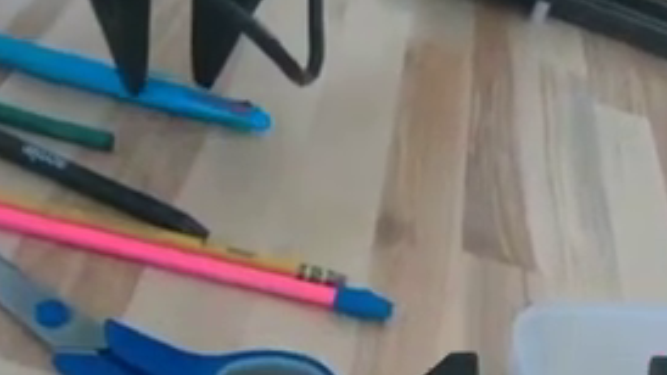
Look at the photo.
In this image, is pixel [468, 154] over 40 in away from the camera? Yes or no?
No.
Range to pixel [371, 208]? Tell me briefly.
Maybe 15.3 in.
From the viewpoint of this shot, is pixel [592, 135] under 10 in away? Yes or no?
No.
Depth comparison between pixel [174, 64] and pixel [446, 6]: which is farther? Tell me briefly.
Probably pixel [446, 6].
